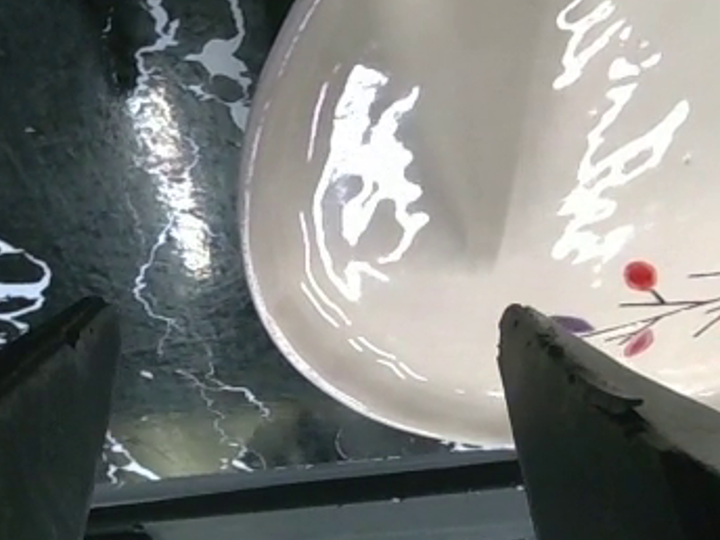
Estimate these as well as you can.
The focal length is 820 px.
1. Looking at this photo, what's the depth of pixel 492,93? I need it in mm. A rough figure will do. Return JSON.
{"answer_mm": 124}
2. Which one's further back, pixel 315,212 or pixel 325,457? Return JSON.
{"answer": "pixel 325,457"}
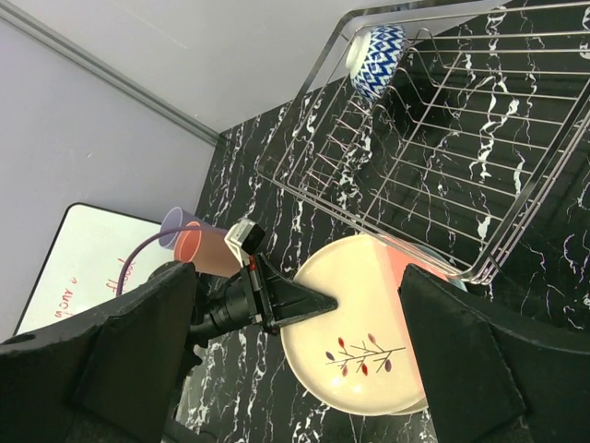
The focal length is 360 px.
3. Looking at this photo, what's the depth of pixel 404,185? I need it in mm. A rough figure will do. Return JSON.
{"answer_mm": 522}
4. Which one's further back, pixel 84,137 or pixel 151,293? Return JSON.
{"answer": "pixel 84,137"}
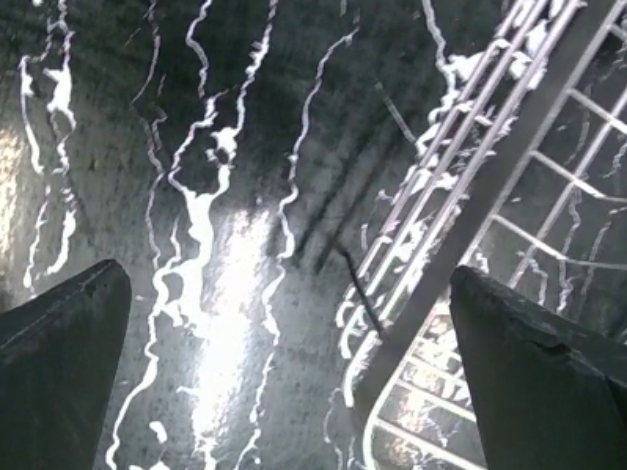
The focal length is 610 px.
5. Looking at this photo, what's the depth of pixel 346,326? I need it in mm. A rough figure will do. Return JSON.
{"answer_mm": 282}
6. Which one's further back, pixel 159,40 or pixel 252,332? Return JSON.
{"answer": "pixel 252,332"}
